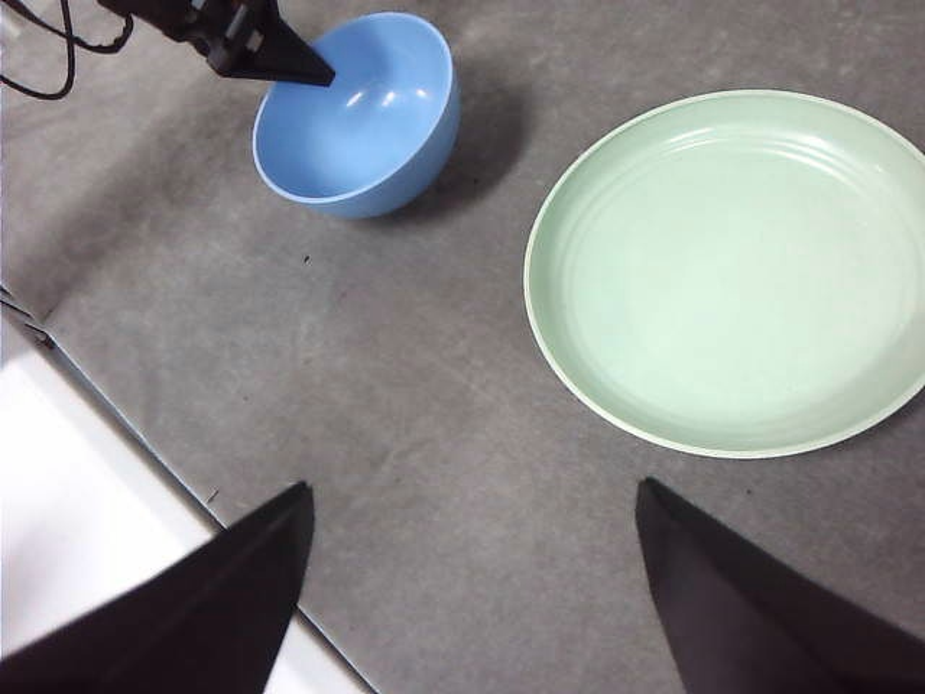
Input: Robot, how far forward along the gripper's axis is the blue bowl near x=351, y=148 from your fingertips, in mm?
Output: 357 mm ahead.
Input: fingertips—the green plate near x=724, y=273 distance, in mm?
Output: 258 mm, roughly.
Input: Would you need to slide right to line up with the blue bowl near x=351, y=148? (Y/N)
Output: N.
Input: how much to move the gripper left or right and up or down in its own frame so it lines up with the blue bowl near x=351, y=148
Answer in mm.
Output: It's 83 mm to the left and 36 mm up.
